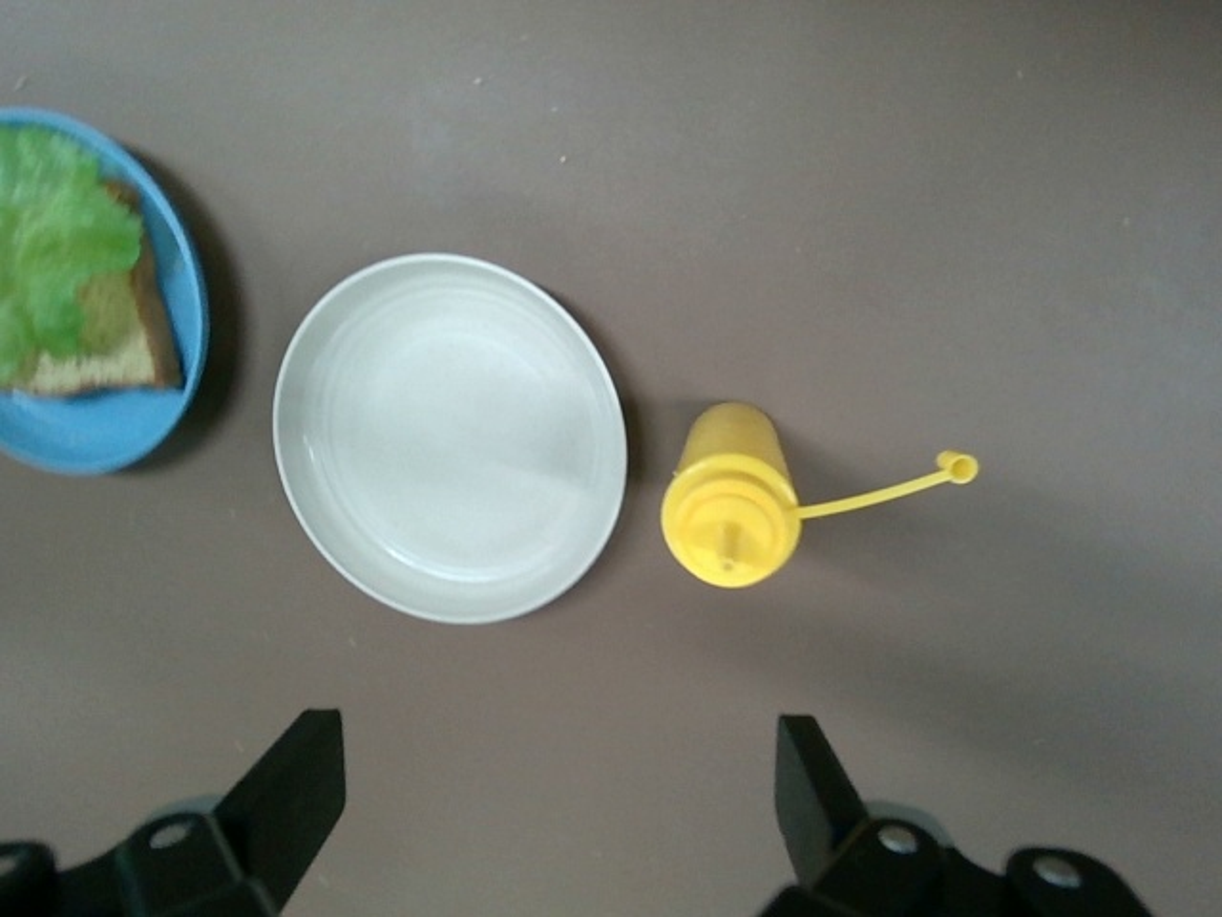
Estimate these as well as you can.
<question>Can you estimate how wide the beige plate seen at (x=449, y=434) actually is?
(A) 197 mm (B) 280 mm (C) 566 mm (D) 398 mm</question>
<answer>(A) 197 mm</answer>
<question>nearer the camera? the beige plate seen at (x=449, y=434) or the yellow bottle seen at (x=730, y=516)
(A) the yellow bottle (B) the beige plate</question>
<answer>(A) the yellow bottle</answer>
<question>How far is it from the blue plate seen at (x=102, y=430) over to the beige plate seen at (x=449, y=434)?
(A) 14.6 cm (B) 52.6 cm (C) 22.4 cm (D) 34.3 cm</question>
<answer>(C) 22.4 cm</answer>
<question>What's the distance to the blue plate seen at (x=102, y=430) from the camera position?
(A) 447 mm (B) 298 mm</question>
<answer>(A) 447 mm</answer>
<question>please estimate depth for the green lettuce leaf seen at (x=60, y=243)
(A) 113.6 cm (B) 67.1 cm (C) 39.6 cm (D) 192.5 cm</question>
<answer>(C) 39.6 cm</answer>
